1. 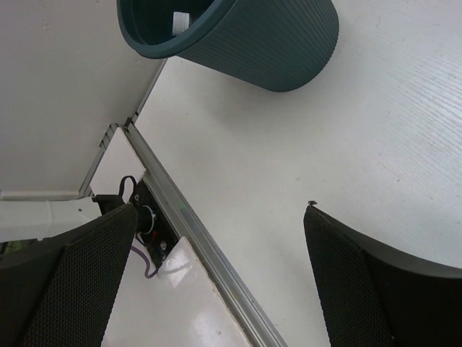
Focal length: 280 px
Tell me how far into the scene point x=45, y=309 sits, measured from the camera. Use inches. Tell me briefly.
About 3.1 inches.
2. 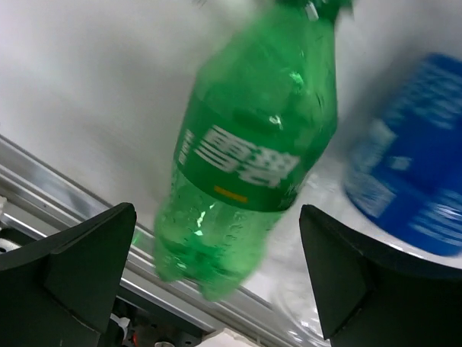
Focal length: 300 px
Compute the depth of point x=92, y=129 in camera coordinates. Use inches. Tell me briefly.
It's roughly 6.7 inches from the lens.
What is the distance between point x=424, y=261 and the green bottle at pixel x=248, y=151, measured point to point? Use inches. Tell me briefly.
About 2.4 inches apart.
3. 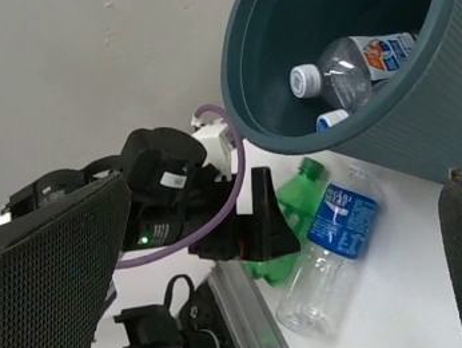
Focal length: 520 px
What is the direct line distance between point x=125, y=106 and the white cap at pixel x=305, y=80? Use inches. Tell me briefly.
The distance is about 16.6 inches.
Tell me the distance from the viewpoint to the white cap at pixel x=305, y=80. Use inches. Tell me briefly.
About 18.5 inches from the camera.
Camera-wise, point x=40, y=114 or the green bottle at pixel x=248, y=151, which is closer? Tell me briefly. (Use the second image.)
The green bottle at pixel x=248, y=151, I think.
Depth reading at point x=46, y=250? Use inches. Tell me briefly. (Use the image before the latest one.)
The camera is 3.3 inches from point x=46, y=250.
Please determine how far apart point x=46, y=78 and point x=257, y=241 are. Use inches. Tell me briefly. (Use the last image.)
Around 15.3 inches, point to point.
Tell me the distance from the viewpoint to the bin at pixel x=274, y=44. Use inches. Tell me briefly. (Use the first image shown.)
The depth is 12.8 inches.
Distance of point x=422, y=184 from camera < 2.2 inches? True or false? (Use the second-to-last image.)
False
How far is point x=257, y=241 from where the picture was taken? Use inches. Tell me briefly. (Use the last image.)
Point x=257, y=241 sits about 22.2 inches away.
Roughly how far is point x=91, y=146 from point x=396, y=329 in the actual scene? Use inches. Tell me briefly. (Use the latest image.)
It comes to 21.2 inches.
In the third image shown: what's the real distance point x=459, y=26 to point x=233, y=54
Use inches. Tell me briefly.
Looks like 8.2 inches.
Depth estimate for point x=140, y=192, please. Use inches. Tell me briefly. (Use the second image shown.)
Somewhere near 7.7 inches.
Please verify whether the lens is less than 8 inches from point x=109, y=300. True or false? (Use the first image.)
True
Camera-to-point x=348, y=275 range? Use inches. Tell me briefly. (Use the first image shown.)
Roughly 3.6 inches from the viewpoint.
